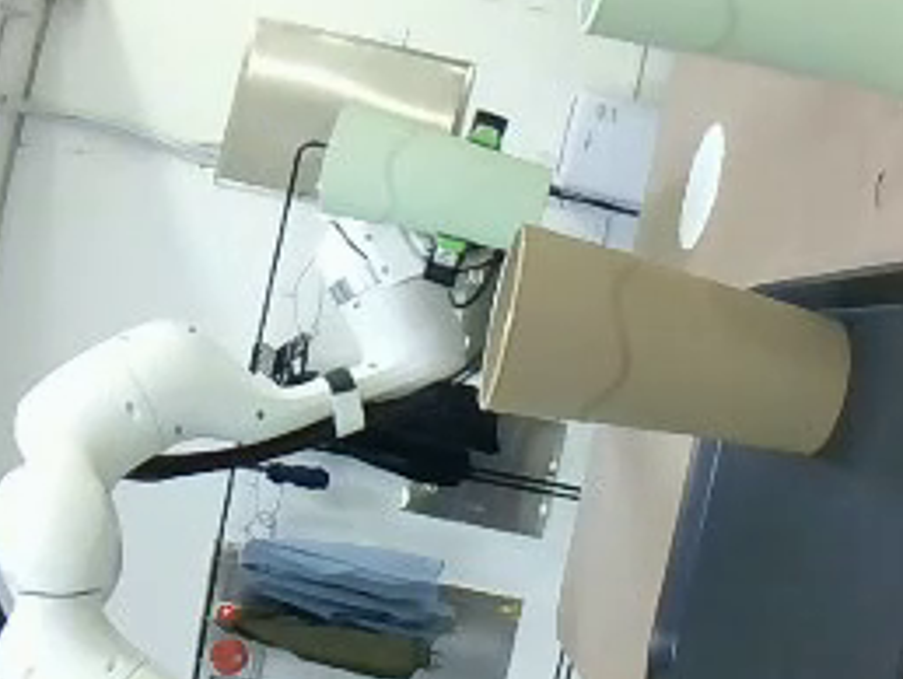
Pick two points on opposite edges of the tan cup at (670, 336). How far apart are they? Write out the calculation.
Actual size ≈ 6.9 cm
Endpoints: (658, 427), (680, 272)
Apparent size = sqrt((680 - 658)^2 + (427 - 272)^2) = 157 px
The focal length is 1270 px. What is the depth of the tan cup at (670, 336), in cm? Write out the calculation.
Distance = focal length * actual size / apparent size = 1270 * 6.9 / 157 = 55.8 cm
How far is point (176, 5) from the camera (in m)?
4.13
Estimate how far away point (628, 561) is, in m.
0.94
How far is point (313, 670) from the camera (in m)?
4.32
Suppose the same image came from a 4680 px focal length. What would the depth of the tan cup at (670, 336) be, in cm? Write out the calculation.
Distance = focal length * actual size / apparent size = 4680 * 6.9 / 157 = 205.7 cm
